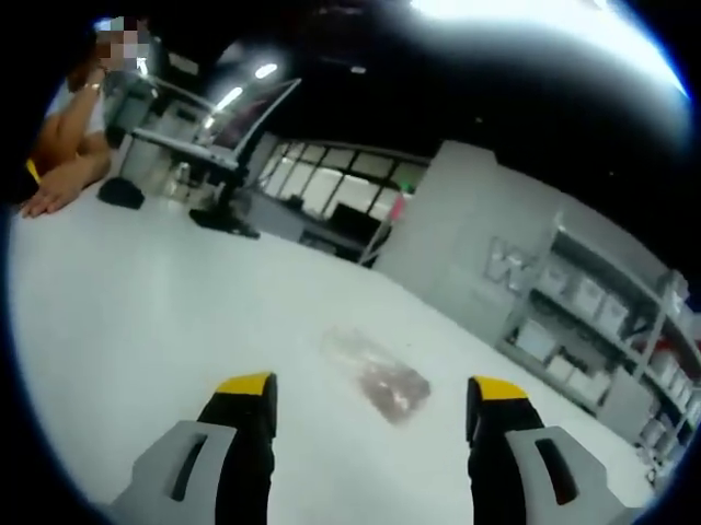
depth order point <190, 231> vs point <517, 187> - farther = Point <517, 187>.
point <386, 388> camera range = 0.238 meters.
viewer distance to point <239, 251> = 0.399 meters.
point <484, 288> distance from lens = 2.246 meters.
